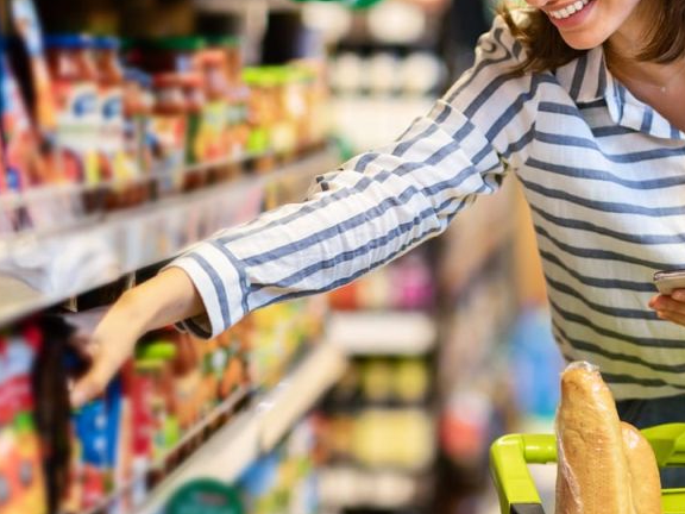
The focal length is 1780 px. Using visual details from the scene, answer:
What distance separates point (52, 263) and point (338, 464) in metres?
3.68

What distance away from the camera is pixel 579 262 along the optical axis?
2105 millimetres

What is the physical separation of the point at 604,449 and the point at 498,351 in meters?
7.19

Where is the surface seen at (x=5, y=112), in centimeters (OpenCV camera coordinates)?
(-39, -17, 209)

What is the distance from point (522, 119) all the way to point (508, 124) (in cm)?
2

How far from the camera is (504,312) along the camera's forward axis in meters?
9.52

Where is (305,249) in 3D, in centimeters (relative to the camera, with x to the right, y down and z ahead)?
(-4, -1, 185)

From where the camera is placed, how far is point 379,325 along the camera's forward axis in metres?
5.31

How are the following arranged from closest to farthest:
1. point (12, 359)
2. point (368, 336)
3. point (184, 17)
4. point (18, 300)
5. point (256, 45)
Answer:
point (18, 300) < point (12, 359) < point (184, 17) < point (256, 45) < point (368, 336)

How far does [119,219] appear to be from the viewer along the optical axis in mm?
2198

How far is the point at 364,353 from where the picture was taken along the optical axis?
556cm

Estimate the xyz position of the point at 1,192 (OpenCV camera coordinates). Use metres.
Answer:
(-0.37, -0.07, 2.00)

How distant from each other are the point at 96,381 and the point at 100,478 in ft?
2.62

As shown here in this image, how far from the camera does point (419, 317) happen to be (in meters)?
5.29

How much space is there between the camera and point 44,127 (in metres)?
2.25

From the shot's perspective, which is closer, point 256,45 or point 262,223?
point 262,223

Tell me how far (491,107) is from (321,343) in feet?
6.65

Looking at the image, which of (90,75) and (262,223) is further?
(90,75)

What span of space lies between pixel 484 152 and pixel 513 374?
6611mm

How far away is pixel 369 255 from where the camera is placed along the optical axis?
76.0 inches

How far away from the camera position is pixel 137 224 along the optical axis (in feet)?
7.26

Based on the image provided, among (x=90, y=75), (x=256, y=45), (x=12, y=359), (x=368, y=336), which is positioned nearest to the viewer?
(x=12, y=359)

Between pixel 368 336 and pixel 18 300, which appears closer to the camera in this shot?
pixel 18 300
